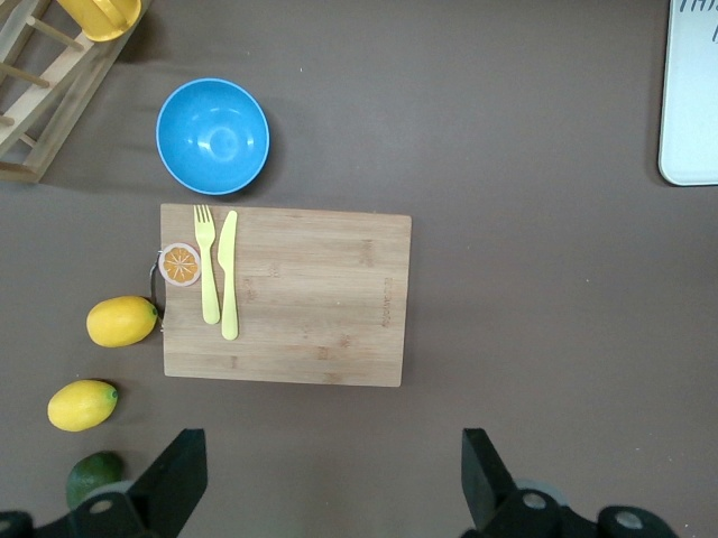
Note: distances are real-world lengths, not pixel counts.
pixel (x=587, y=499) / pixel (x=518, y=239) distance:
41 cm
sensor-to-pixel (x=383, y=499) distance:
65 cm
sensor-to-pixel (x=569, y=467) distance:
64 cm
